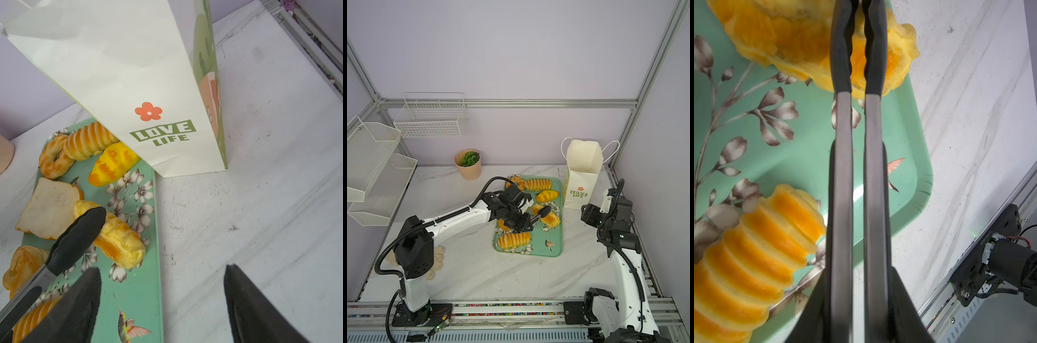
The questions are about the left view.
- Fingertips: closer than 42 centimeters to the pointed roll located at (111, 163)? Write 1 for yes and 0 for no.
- 1
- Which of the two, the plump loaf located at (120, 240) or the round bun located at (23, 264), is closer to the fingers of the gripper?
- the plump loaf
